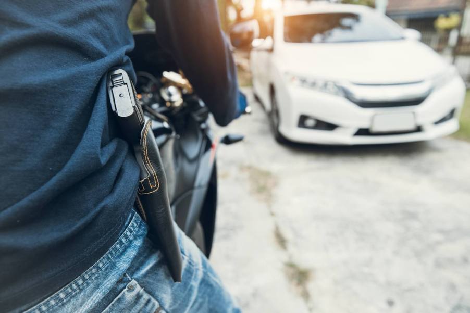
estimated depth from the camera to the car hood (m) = 4.27
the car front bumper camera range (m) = 4.09
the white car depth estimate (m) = 4.14
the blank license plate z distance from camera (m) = 4.09
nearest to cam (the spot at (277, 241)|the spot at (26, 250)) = spot at (26, 250)
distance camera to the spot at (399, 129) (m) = 4.11
